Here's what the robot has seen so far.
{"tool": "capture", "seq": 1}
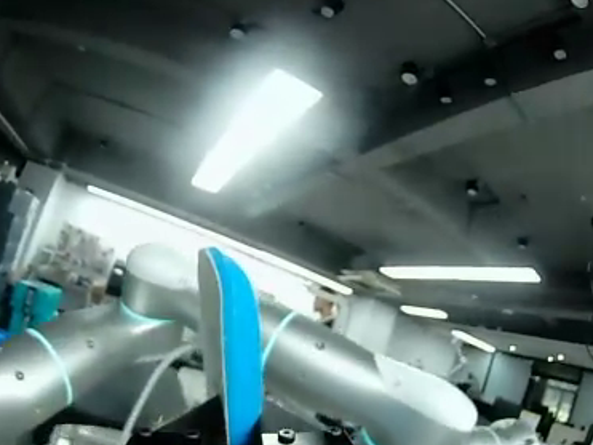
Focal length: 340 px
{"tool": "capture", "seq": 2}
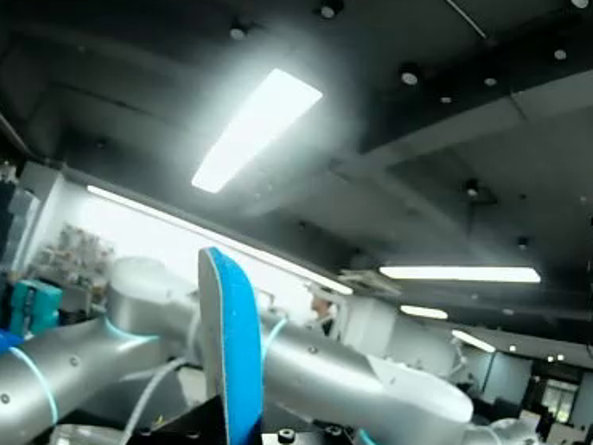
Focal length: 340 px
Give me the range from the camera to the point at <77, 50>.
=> 8.1 feet.
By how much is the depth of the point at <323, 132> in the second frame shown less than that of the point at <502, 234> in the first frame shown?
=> 1.5 feet.
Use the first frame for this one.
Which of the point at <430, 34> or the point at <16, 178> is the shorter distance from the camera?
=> The point at <430, 34>.
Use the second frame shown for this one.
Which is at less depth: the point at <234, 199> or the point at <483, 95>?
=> The point at <483, 95>.
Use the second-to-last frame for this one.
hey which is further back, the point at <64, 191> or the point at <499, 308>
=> The point at <499, 308>.
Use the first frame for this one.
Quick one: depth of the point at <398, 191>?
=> 11.3 feet.
